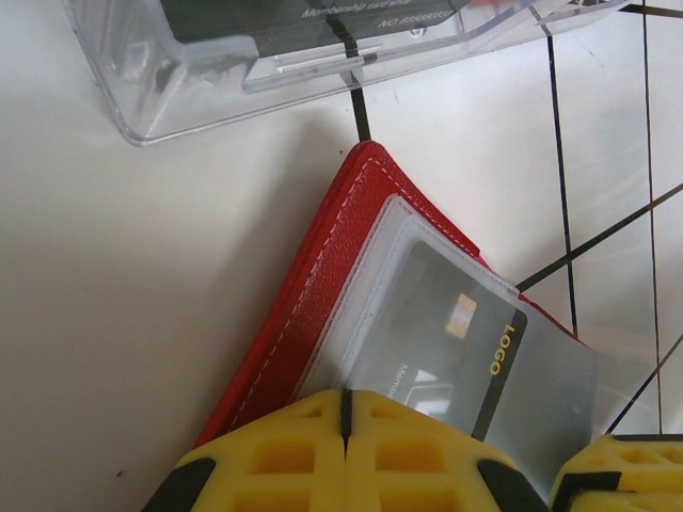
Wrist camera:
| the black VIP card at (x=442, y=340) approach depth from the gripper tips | 0.8 inches |
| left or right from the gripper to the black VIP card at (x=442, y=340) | Right |
